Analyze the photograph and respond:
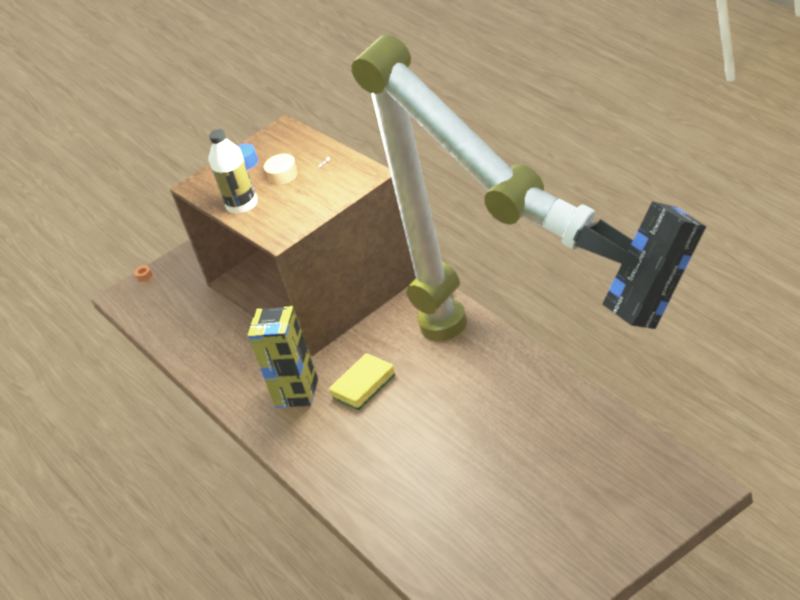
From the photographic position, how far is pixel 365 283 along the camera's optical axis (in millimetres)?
3309

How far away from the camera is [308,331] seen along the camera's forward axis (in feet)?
10.697

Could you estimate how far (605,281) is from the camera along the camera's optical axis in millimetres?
4474

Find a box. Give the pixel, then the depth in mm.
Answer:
(655, 266), 2735 mm

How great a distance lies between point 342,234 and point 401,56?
47.4 centimetres

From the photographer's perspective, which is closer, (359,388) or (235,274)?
(359,388)

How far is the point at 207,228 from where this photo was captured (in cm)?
347.1

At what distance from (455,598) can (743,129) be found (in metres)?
2.479

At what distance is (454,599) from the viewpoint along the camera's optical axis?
2748 mm

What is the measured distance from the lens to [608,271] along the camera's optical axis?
4.502 meters

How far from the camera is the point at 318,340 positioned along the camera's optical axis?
10.785ft

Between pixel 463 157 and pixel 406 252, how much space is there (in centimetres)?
54.4

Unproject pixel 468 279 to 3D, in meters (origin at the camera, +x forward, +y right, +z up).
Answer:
(4.611, 0.187, 0.056)

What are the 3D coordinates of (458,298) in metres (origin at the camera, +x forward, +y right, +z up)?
(3.326, 0.115, 0.003)

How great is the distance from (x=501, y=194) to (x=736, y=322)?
5.271ft

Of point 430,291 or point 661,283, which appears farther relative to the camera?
point 430,291

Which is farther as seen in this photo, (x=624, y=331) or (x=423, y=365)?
(x=624, y=331)

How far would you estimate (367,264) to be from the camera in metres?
3.293
